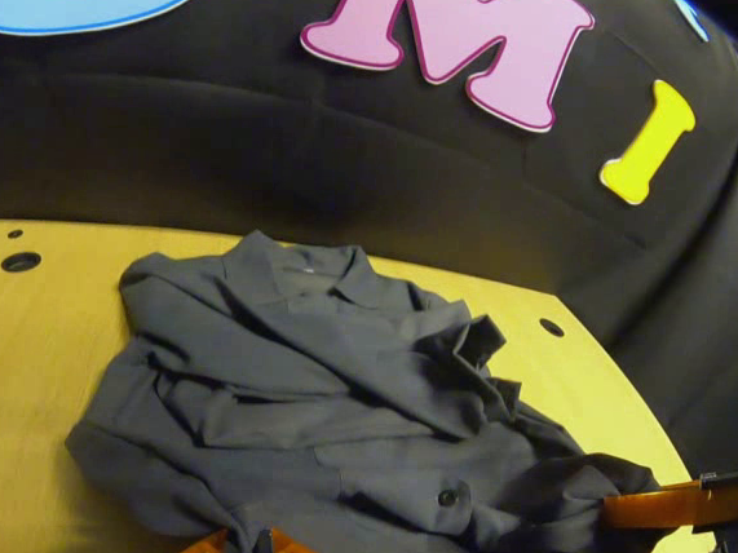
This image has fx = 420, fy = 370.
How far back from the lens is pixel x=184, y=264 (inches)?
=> 15 inches
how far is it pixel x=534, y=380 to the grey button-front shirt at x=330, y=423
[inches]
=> 12 inches
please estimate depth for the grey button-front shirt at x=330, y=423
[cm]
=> 30 centimeters
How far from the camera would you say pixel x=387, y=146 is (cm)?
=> 51 centimeters
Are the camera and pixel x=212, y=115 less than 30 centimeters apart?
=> no
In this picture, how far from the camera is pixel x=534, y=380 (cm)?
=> 48 centimeters
